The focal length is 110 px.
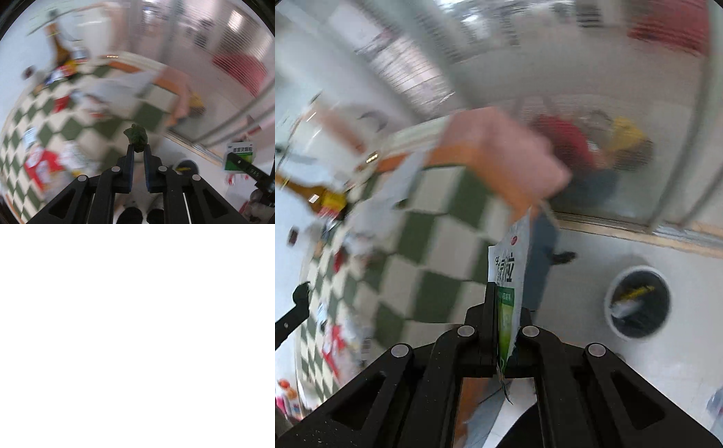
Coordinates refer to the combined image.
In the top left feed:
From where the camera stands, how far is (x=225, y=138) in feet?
2.238

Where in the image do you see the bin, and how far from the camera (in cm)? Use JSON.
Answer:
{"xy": [186, 166], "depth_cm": 77.6}

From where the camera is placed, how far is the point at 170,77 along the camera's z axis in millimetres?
411

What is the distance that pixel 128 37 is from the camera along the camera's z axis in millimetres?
529

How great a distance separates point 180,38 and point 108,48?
31.4 centimetres

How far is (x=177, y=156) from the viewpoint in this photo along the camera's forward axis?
98.4 cm

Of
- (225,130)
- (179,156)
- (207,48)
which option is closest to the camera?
(207,48)

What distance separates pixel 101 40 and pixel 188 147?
1.172m

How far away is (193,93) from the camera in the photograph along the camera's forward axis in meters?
0.572

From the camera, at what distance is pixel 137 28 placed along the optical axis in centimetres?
46.1

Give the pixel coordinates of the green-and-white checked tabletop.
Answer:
(69,130)

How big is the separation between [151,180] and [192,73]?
555 mm

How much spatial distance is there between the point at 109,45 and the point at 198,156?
49.05 inches

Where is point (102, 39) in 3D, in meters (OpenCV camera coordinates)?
(-0.133, -0.282, 0.340)

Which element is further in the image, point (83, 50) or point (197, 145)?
point (197, 145)

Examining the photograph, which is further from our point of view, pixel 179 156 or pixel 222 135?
pixel 179 156

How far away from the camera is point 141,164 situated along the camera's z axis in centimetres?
20.6

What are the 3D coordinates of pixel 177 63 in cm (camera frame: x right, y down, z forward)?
(20.1, -25.2, 49.9)

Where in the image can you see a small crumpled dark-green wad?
(137, 138)

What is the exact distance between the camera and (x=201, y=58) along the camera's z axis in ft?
1.286
